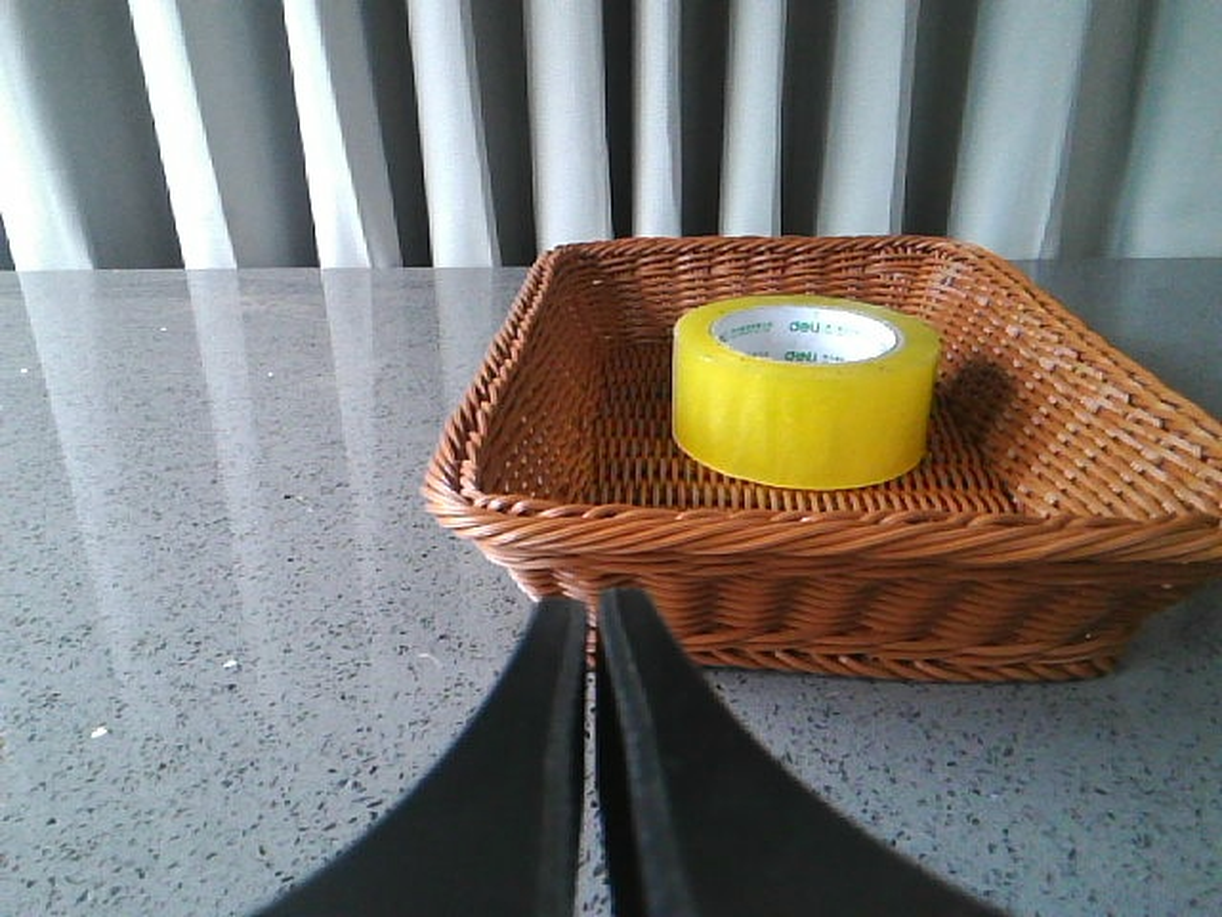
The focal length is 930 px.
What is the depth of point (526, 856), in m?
0.063
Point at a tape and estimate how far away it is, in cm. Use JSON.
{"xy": [804, 392], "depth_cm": 36.5}
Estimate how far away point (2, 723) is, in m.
0.284
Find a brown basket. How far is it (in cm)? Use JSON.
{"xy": [562, 425], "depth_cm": 40.2}
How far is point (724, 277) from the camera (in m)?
0.544
